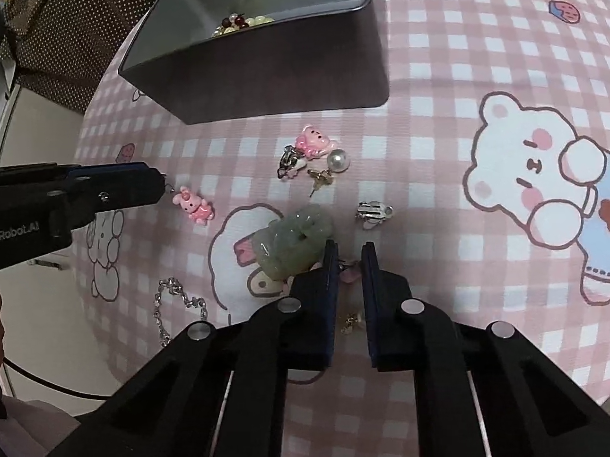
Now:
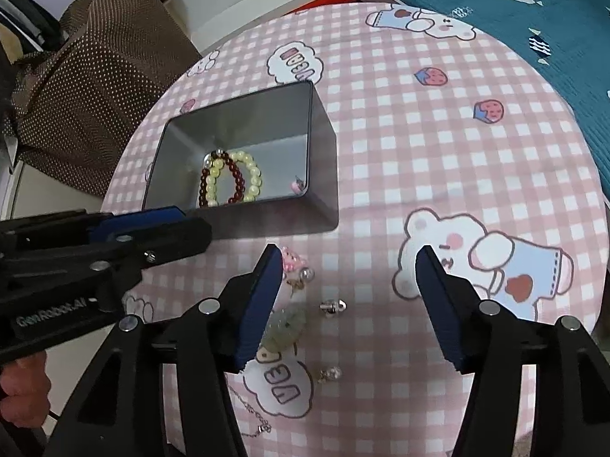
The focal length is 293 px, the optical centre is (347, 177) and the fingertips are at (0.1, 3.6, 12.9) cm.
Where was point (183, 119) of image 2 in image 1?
out of view
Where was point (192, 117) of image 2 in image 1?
out of view
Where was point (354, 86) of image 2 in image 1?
out of view
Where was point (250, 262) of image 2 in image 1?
[256, 146]
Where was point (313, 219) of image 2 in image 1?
[354, 86]
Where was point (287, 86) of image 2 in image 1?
out of view
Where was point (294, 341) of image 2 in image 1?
[310, 265]
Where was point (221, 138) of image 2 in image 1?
[237, 6]
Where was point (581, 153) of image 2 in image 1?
out of view
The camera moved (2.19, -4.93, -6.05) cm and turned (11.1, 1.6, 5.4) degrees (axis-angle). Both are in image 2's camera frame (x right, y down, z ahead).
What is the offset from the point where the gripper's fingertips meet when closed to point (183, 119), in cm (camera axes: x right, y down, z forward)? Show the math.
Match in image 1: out of view, so can't triangulate
Depth by eye ≈ 22.6 cm
Right of the camera ≈ -14.5 cm
Down from the camera ≈ -5.2 cm
Offset = (right, down, depth) - fingertips = (-14.5, -5.2, 22.6) - (0.1, 3.6, 12.9) = (-14.6, -8.8, 9.7) cm
Is that point where the fingertips would close? no
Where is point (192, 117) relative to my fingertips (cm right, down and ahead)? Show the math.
Match in image 1: out of view, so can't triangulate
Depth by eye ≈ 22.6 cm
Right of the camera ≈ -13.5 cm
Down from the camera ≈ -5.3 cm
Offset = (right, down, depth) - fingertips = (-13.5, -5.3, 22.6) - (0.1, 3.6, 12.9) = (-13.6, -8.9, 9.7) cm
Is that point where the fingertips would close? no
